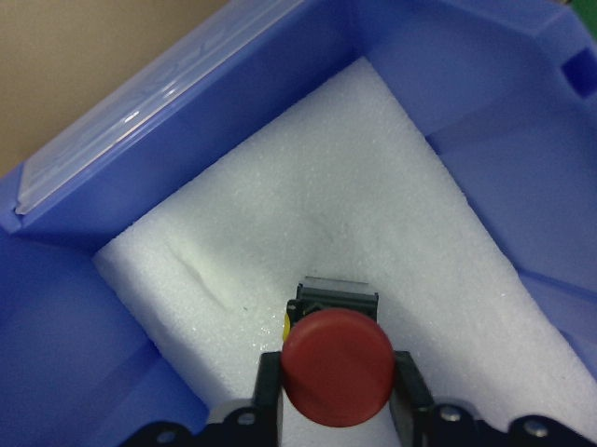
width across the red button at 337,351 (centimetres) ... 3.7
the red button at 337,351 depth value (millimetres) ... 144
